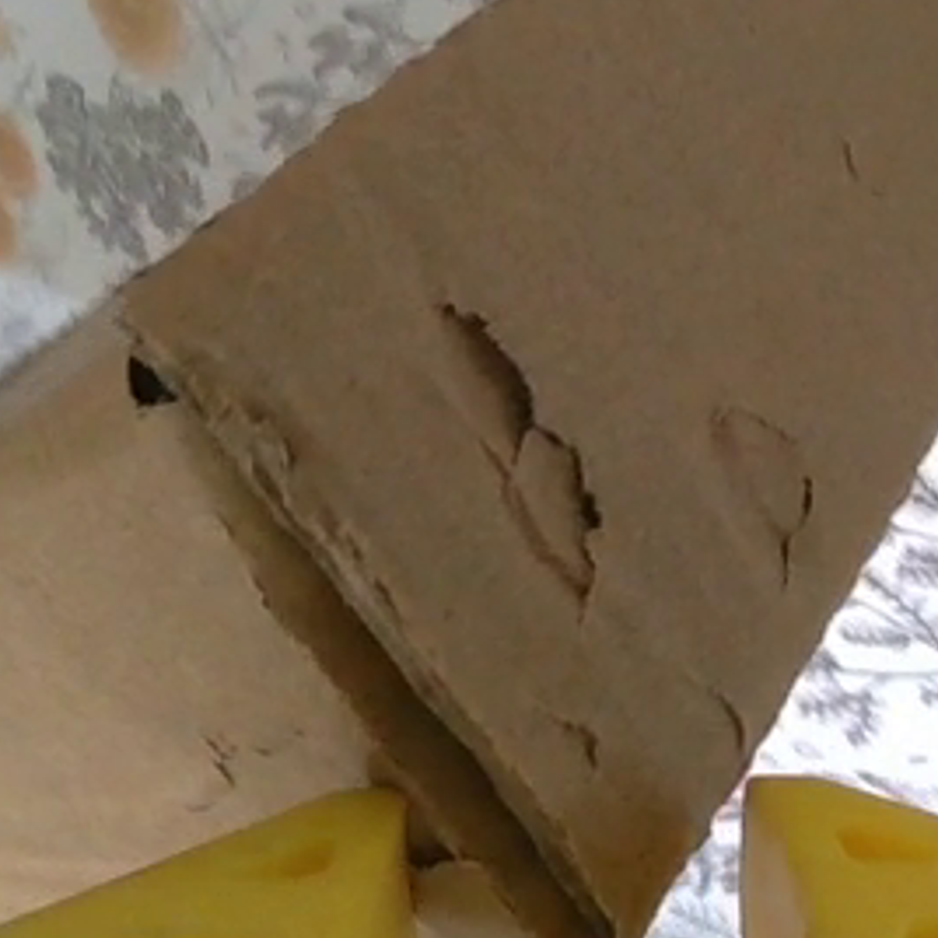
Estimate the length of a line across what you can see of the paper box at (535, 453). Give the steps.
Physical span: about 5.1 cm
Edges: (308, 149), (752, 743)
Span in pixels = sqrt((752 - 308)^2 + (743 - 149)^2) = 742 px
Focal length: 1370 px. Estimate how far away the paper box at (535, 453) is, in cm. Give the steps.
Depth = focal length * physical span / span in pixels = 1370 * 5.1 / 742 = 9.4 cm
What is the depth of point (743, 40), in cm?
11.9
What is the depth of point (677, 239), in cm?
10.6
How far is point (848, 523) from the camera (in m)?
0.110
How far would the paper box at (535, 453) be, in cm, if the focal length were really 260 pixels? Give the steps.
Depth = focal length * physical span / span in pixels = 260 * 5.1 / 742 = 1.8 cm
